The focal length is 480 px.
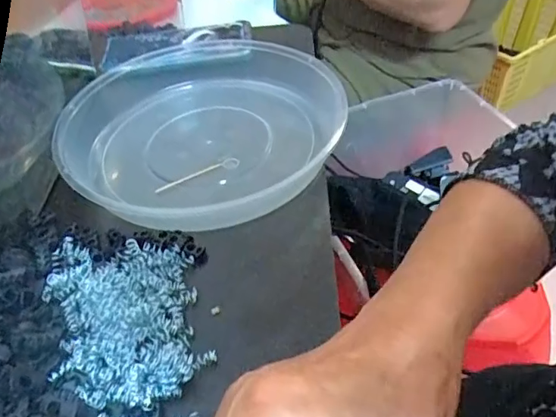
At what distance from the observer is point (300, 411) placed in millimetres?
143

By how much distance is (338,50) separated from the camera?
84.6 centimetres

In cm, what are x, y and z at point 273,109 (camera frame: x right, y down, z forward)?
(-0.4, -9.3, 45.6)

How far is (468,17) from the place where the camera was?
29.12 inches

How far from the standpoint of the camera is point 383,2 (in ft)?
2.296

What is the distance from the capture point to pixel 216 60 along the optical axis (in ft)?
1.639

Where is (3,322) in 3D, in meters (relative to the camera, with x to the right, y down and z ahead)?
(-0.163, 0.068, 0.287)

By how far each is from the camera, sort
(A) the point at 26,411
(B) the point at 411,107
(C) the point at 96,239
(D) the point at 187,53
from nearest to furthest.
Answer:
1. (A) the point at 26,411
2. (C) the point at 96,239
3. (D) the point at 187,53
4. (B) the point at 411,107

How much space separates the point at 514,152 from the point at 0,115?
335 mm

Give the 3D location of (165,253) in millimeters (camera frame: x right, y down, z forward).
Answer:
(-77, 31, 331)

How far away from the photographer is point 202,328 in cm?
29.7

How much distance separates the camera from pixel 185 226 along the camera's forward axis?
34.8 centimetres

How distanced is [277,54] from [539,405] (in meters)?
0.361

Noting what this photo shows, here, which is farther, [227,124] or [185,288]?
[227,124]

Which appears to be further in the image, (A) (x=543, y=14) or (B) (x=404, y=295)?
(A) (x=543, y=14)

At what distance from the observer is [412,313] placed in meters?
0.191

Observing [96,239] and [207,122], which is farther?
[207,122]

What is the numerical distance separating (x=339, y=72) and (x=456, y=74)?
212 mm

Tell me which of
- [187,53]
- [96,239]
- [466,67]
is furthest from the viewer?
[466,67]

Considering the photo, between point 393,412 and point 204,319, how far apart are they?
0.170 m

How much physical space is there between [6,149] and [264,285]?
0.199 metres

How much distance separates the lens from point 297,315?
308mm

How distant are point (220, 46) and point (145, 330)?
0.318 meters
